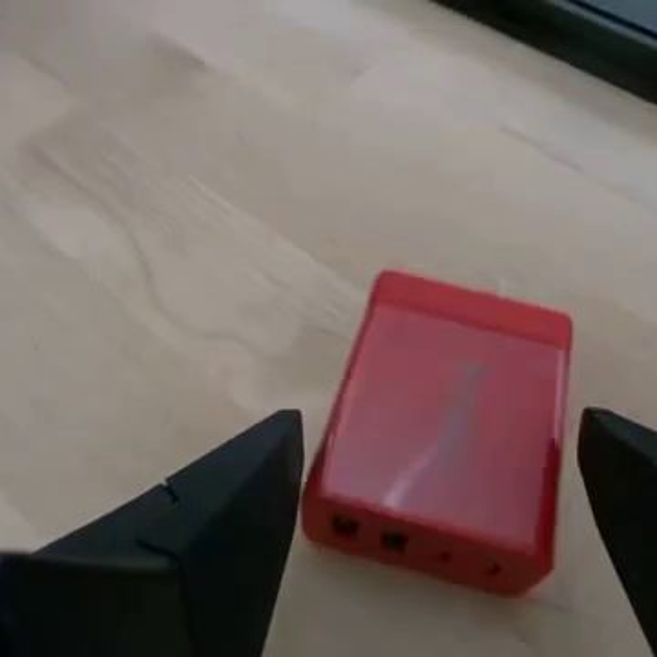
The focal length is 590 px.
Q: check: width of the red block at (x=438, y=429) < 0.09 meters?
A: Yes.
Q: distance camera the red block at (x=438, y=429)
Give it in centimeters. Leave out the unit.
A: 10.9
